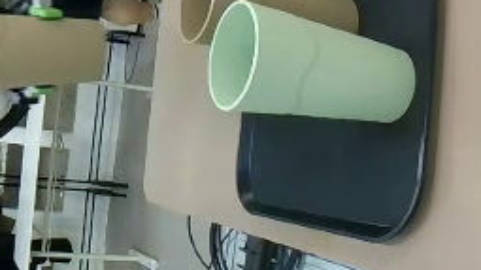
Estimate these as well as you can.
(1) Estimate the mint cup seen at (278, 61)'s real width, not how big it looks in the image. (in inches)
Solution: 2.9 inches
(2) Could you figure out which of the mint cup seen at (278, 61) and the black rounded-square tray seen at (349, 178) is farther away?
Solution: The black rounded-square tray
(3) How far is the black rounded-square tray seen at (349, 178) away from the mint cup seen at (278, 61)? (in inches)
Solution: 7.4 inches
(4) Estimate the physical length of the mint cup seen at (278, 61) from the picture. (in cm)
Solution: 17.3 centimetres
